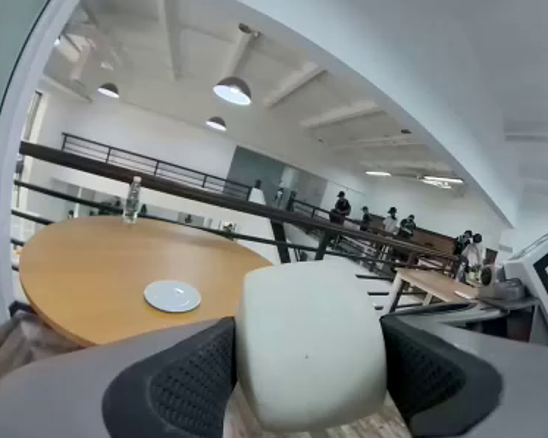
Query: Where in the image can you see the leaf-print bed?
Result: Not in this picture.
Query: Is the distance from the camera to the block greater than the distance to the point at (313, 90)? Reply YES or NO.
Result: NO.
